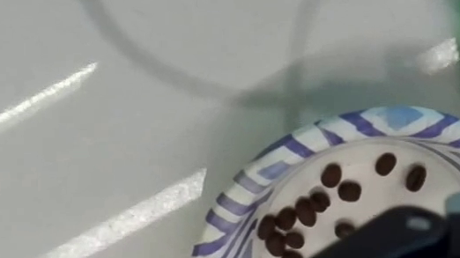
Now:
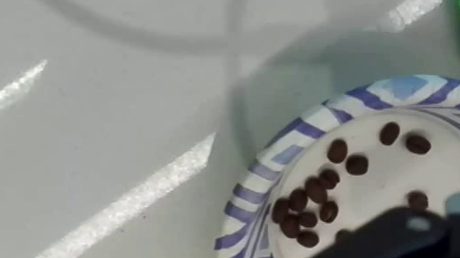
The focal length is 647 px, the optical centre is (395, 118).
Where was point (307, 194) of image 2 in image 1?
[297, 214]
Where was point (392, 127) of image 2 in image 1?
[388, 158]
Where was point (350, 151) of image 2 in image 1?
[343, 177]
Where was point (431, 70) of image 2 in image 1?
[429, 105]
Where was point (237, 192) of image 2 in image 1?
[220, 201]
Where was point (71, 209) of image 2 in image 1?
[61, 198]
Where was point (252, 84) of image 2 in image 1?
[253, 97]
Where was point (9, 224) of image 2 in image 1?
out of view
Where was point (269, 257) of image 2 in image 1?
out of view
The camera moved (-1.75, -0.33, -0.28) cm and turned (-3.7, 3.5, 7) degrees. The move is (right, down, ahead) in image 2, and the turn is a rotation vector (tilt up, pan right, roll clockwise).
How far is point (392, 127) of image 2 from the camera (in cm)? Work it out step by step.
Same point in image 1: (388, 158)
Lens distortion: small
With the camera's turn undone = (388, 158) rotated by (3.7, -3.5, -7) degrees = (351, 119)
Parallax in x = 351 - 392 = -41 px
Pixels from centre = 351 - 395 = -44 px
Depth = (focal length × move right - pixels from centre × move ahead) / parallax = (647 × (-1.75) - (-44) × (-0.28)) / (-41) = (-1132.25 - 12.32) / (-41) = -1144.57 / (-41) = 27.9 cm
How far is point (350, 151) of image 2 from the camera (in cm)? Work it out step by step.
Same point in image 1: (343, 177)
Lens distortion: small
With the camera's turn undone = (343, 177) rotated by (3.7, -3.5, -7) degrees = (308, 144)
Parallax in x = 308 - 350 = -42 px
Pixels from centre = 308 - 395 = -87 px
Depth = (focal length × move right - pixels from centre × move ahead) / parallax = (647 × (-1.75) - (-87) × (-0.28)) / (-42) = (-1132.25 - 24.36) / (-42) = -1156.61 / (-42) = 27.5 cm
